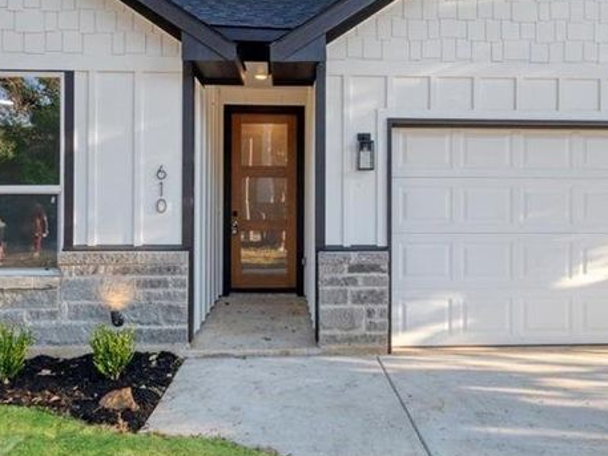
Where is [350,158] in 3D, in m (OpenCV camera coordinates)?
(0.48, -0.72, 6.63)

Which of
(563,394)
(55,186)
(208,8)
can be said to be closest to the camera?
(563,394)

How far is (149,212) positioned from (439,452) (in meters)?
3.71

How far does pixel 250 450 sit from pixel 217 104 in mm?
5510

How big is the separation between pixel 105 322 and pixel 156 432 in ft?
7.19

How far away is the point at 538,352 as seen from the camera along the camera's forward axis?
22.1ft

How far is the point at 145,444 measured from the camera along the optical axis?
443 centimetres

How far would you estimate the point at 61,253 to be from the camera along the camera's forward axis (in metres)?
6.52

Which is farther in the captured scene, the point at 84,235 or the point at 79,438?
the point at 84,235

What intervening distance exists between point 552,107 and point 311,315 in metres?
3.61

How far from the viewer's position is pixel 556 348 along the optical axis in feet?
22.6

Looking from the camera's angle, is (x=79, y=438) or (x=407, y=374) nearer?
(x=79, y=438)

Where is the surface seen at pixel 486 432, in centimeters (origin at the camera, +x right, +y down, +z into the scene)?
(128, 142, 467)

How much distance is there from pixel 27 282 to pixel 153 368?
161 centimetres

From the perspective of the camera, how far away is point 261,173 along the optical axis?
9.52 m

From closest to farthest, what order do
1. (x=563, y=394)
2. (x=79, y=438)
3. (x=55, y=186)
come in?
(x=79, y=438)
(x=563, y=394)
(x=55, y=186)

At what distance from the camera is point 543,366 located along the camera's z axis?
6261 mm

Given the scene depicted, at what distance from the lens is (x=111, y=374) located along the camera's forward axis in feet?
18.9

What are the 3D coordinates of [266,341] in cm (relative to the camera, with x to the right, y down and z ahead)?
(-39, 118, 698)

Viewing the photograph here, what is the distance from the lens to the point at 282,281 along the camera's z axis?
967cm

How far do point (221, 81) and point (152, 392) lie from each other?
4.00 metres

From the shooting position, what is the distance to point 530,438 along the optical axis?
4.59 m

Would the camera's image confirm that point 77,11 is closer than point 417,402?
No
